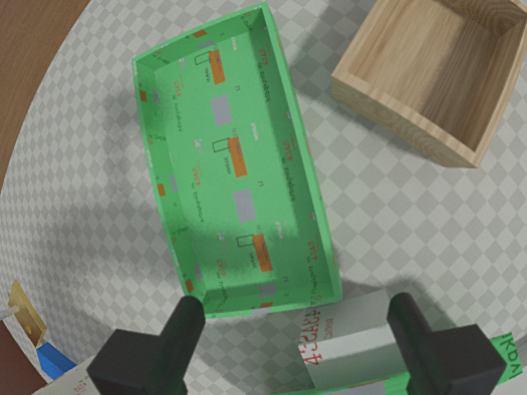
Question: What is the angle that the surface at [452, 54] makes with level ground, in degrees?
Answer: about 0°

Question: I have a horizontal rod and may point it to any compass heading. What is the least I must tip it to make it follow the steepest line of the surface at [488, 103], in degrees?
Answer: about 90°

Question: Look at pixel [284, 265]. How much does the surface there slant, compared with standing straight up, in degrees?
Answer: about 90°

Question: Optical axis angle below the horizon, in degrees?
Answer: about 75°

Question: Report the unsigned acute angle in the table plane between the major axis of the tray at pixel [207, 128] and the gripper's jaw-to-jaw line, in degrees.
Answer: about 77°

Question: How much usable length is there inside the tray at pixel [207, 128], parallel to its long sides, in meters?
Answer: about 0.159 meters

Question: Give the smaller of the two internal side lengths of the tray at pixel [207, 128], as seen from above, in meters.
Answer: about 0.083 meters

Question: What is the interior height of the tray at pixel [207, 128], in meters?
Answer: about 0.022 meters

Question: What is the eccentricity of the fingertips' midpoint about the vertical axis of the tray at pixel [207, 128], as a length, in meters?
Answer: about 0.077 meters

